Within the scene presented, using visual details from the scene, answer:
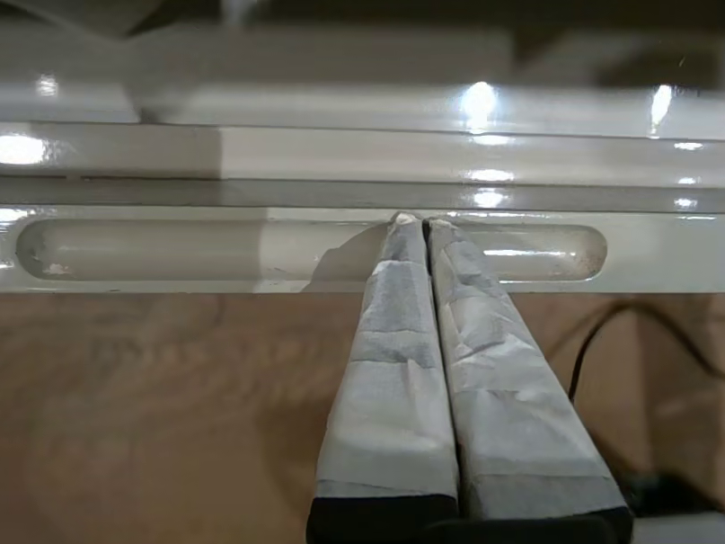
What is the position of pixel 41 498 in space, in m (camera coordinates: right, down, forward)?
(-0.429, 0.303, 0.784)

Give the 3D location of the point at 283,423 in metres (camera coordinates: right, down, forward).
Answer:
(-0.105, 0.200, 0.776)

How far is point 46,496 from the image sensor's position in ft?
2.572

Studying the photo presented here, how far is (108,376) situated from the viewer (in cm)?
74.5

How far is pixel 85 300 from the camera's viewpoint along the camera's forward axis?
70.9 centimetres

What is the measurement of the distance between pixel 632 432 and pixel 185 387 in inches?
24.20

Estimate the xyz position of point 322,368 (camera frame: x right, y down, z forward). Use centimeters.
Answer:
(-5.1, 12.4, 75.7)

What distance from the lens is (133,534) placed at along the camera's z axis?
0.806 meters

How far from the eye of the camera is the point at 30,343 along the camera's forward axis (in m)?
0.728

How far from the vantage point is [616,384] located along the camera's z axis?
790 mm

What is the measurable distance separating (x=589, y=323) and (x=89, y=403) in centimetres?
65.7

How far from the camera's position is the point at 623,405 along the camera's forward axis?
800 mm

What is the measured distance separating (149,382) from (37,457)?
18.6cm

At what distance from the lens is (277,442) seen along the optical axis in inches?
30.81

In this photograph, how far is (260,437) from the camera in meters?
0.780

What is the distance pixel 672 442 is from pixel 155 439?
71.5cm
